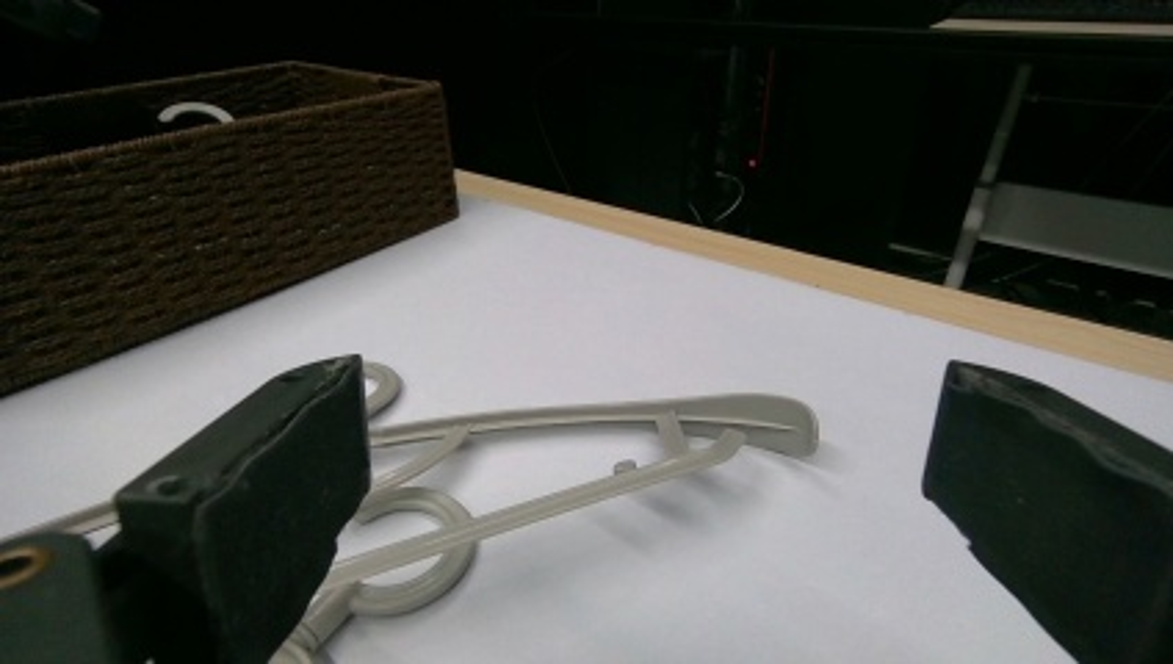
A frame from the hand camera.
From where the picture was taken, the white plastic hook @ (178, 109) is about 58 cm away.
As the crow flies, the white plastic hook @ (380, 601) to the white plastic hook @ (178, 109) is 58 cm.
